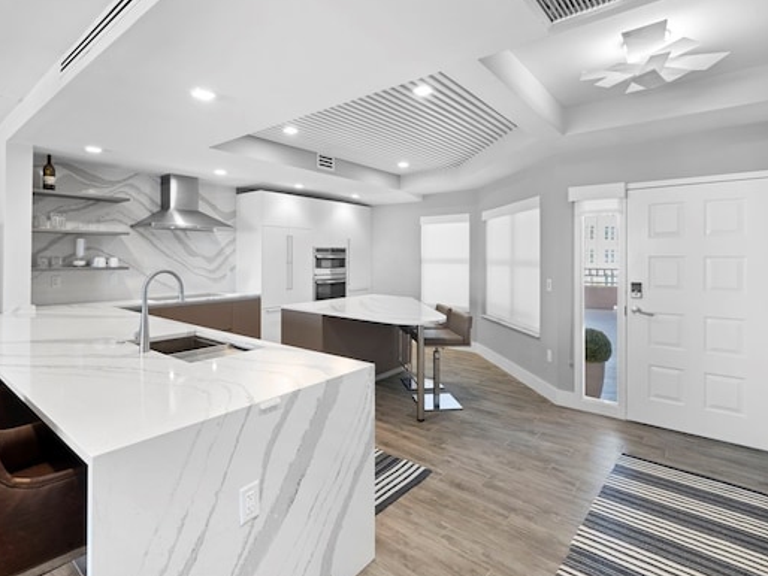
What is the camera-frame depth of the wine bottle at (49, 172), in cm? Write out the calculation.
Edges: (48, 154), (48, 190)
Physical size parallel to the image plane ≈ 35.2 cm
Size in the image = 190 - 154 = 36 px
Focal length ≈ 420 px
Distance from the camera = focal length · physical size / size in the image = 420 · 35.2 / 36 = 410.7 cm
